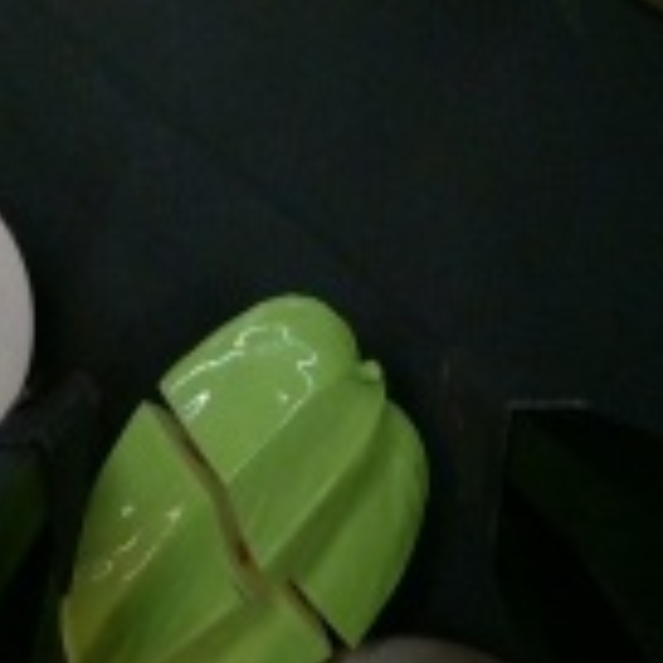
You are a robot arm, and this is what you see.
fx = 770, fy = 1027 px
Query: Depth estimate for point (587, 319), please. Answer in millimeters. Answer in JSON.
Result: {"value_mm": 165}
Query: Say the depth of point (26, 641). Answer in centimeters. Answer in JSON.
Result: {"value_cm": 10.9}
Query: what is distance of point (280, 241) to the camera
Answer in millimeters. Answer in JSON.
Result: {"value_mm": 157}
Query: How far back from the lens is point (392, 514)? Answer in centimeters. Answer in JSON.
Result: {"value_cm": 14.6}
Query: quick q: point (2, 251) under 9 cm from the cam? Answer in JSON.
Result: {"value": false}
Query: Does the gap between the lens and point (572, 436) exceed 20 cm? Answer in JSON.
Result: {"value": false}
